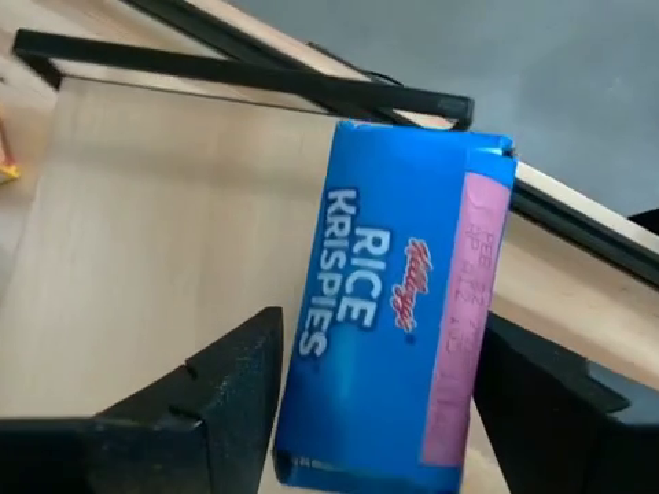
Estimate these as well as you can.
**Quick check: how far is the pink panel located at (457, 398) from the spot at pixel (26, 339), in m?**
0.20 m

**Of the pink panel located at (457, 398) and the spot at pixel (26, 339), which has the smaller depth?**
The pink panel located at (457, 398)

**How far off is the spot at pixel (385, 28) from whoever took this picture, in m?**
1.35 m

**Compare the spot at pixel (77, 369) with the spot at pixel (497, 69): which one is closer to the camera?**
The spot at pixel (77, 369)

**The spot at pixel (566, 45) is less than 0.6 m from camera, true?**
No

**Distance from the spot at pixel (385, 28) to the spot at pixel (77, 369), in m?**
1.38 m

